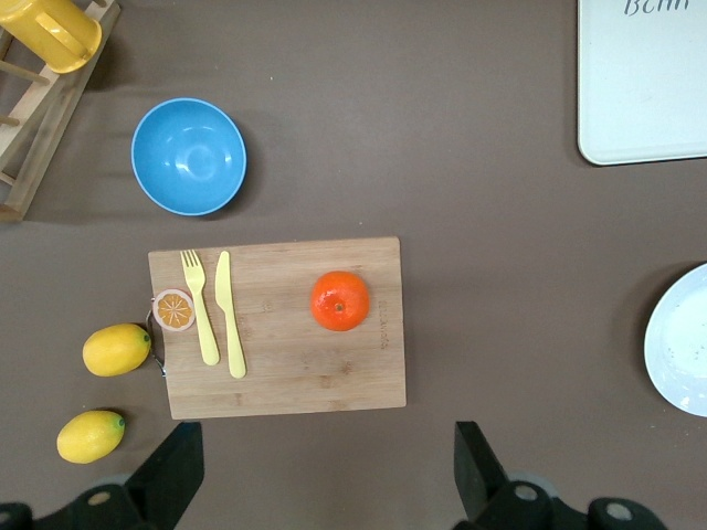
Estimate the distance from the camera to the spot at pixel [92, 177]. (in inches) Round it. Reply in plain English.
As far as I can tell, the spot at pixel [92, 177] is 22 in from the camera.
Nearer to camera: the spot at pixel [352, 478], or the spot at pixel [544, 78]? Reply in plain English.
Checking the spot at pixel [352, 478] against the spot at pixel [544, 78], the one with less depth is the spot at pixel [544, 78].
Checking: how far is the spot at pixel [544, 78] from the spot at pixel [92, 177] in inches? Round it. Reply in plain English.
Straight-line distance, the spot at pixel [544, 78] to the spot at pixel [92, 177]: 23 in.
In the actual world, the spot at pixel [643, 109] is how far from the spot at pixel [220, 50] in inches? Round it. Reply in plain English.
The direct distance between the spot at pixel [643, 109] and the spot at pixel [220, 50] works out to 21 in.
What distance is the spot at pixel [9, 142] from the camera at in inches? Round it. Reply in plain English.
The spot at pixel [9, 142] has a depth from the camera of 19 in.
